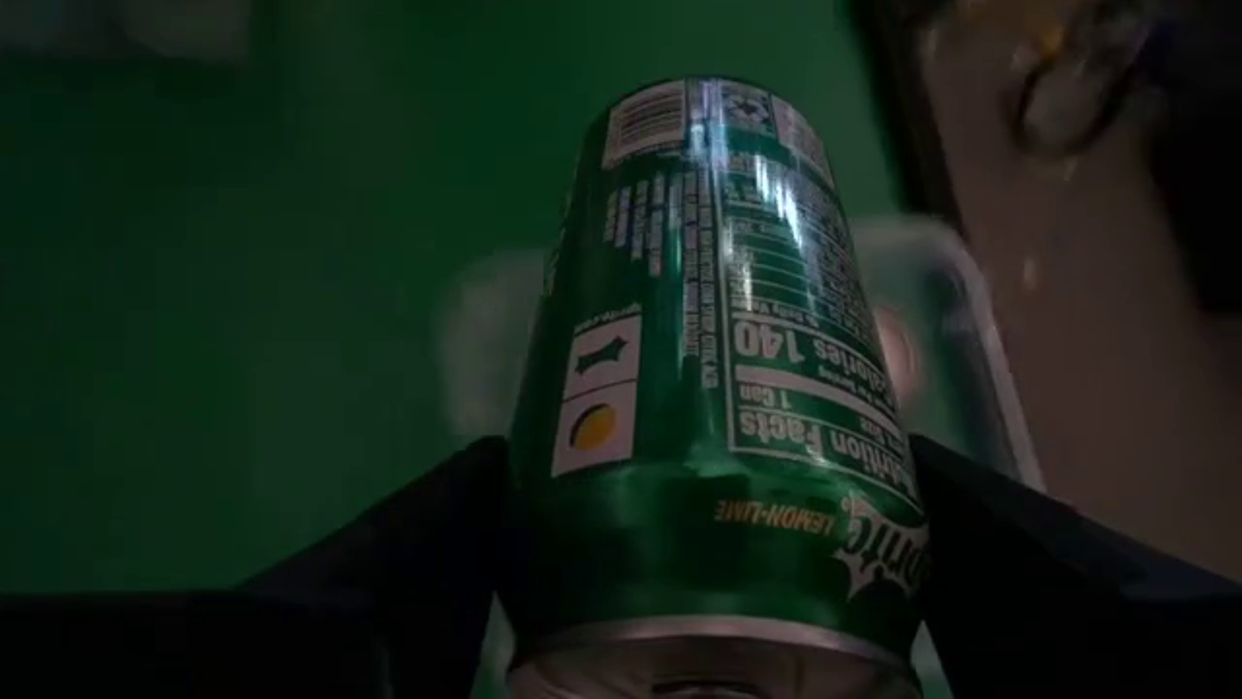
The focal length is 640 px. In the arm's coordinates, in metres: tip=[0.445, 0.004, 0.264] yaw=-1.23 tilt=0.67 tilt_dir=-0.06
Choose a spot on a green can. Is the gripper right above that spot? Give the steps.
Green can: pixel (709, 389)
Where the gripper would land: (685, 459)
Gap right in the picture ~ -0.009 m, after correcting for the viewing angle (in raw pixels, the point is right of the landing spot)
Gap up in the picture ~ 0.007 m
Picture right, in the arm's axes = (cos(yaw), sin(yaw)) = (cos(-1.23), sin(-1.23)) = (0.334, -0.942)
Picture up, in the arm's axes = (-sin(yaw), cos(yaw)) = (0.942, 0.334)
Move = gap right * picture right + gap up * picture up = -0.009 * (0.334, -0.942) + 0.007 * (0.942, 0.334) = (0.004, 0.011) m
New position = tip + move = (0.445, 0.004) + (0.004, 0.011) = (0.449, 0.015) m
Distance to move = sqrt(0.004**2 + 0.011**2) = 0.012 m
Lined up (within 0.02 m)? 0.012 < 0.02, so yes
